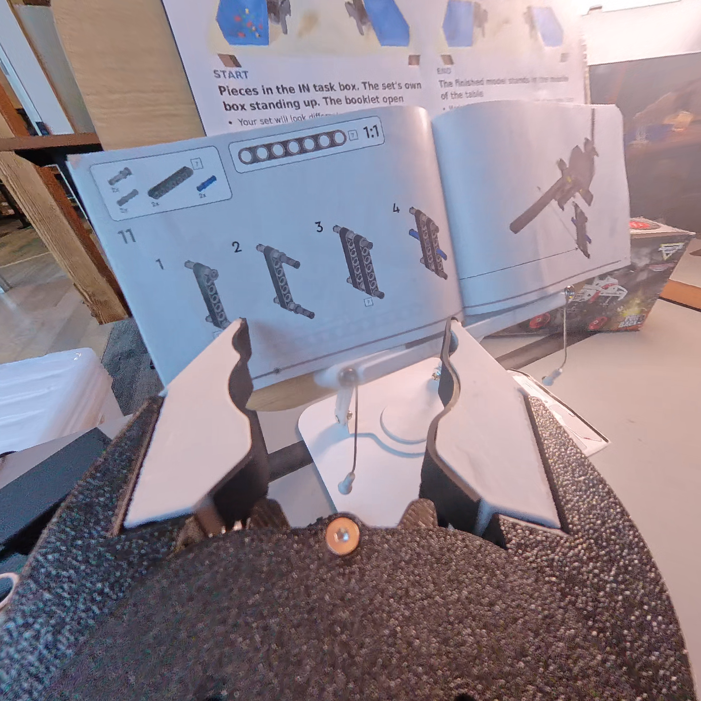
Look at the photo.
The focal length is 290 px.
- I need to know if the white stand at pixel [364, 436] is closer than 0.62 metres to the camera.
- yes
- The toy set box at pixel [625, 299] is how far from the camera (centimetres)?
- Looks like 41.7 centimetres.
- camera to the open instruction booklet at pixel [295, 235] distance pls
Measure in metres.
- About 0.155 metres.
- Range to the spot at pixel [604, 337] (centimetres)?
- About 44.2 centimetres from the camera.
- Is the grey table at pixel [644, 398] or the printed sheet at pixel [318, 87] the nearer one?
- Should be the printed sheet.
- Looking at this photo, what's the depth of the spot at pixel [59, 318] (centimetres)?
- Depth: 217.4 centimetres.
